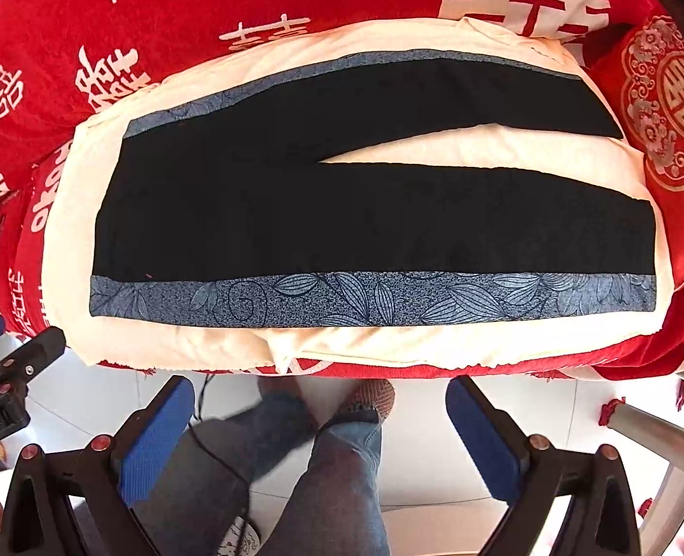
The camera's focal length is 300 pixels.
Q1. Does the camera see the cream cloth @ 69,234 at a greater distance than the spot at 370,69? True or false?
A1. true

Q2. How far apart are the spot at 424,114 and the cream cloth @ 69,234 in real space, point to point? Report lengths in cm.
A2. roughly 64.0 centimeters

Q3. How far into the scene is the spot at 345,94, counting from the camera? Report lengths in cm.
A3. roughly 33.4 centimeters

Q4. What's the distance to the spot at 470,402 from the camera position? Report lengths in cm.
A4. roughly 9.0 centimeters

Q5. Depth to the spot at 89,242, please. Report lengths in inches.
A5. roughly 14.9 inches

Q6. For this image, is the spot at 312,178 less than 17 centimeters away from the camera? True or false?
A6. false

